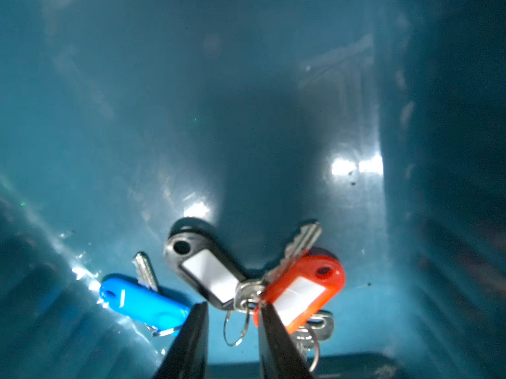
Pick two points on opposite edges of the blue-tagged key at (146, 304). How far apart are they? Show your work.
Real size ≈ 3.5 cm
Opposite edges: (126, 279), (170, 333)
Size in the image = sqrt((170 - 126)^2 + (333 - 279)^2) = 70 px
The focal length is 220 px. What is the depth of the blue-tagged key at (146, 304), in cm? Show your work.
Distance = focal length * real size / size in the image = 220 * 3.5 / 70 = 11.0 cm
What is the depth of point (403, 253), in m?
0.08
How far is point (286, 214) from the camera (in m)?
0.08
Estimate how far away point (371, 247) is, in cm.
8.0
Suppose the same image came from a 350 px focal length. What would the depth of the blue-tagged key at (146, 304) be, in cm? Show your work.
Distance = focal length * real size / size in the image = 350 * 3.5 / 70 = 17.5 cm
